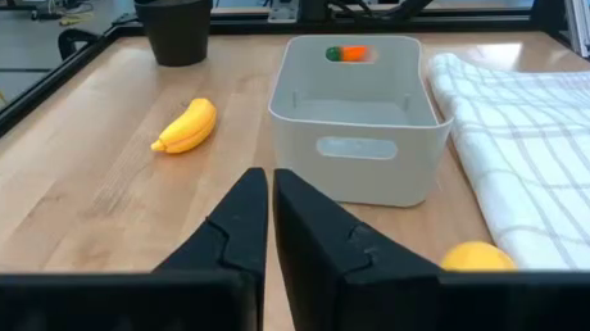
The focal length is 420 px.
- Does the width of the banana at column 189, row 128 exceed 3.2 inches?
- no
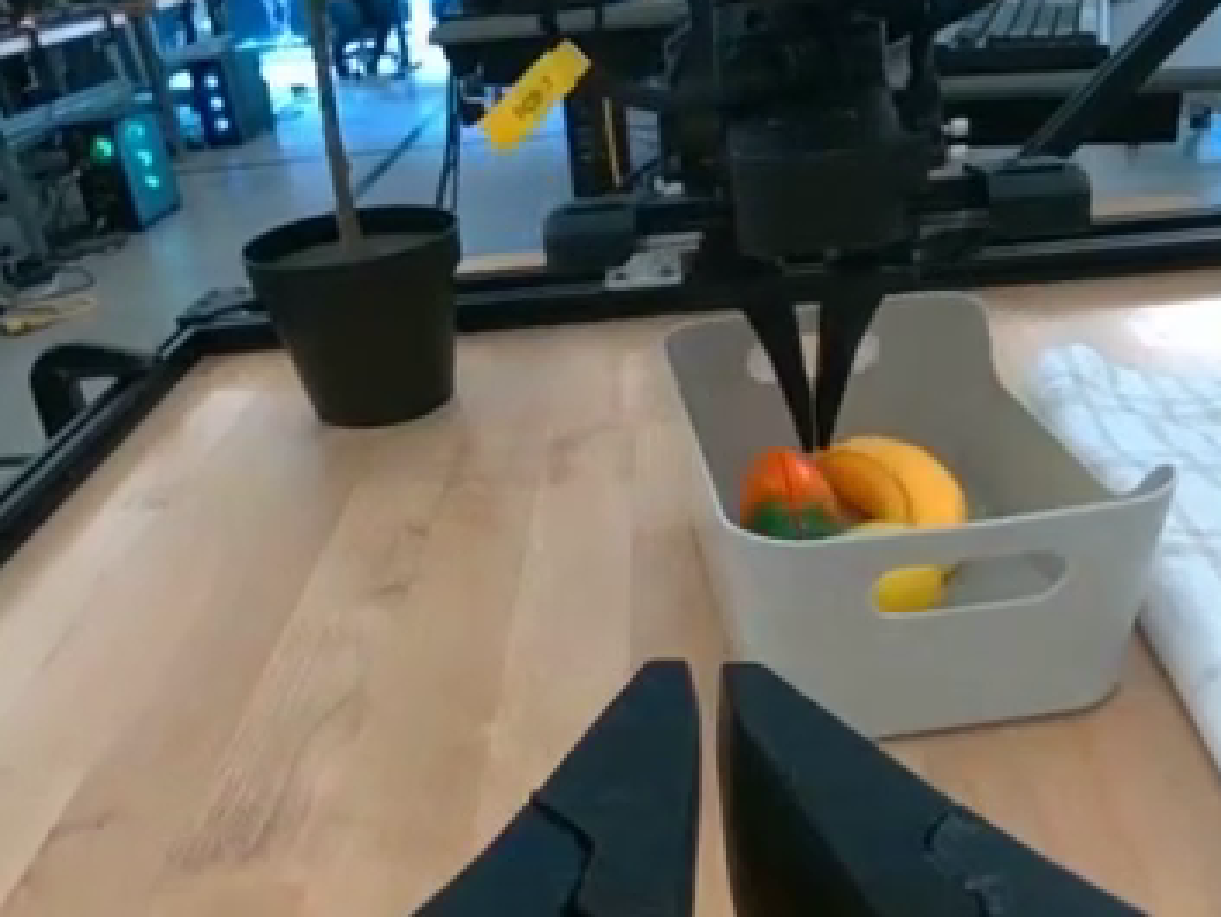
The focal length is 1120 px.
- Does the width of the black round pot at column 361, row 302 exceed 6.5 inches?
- no
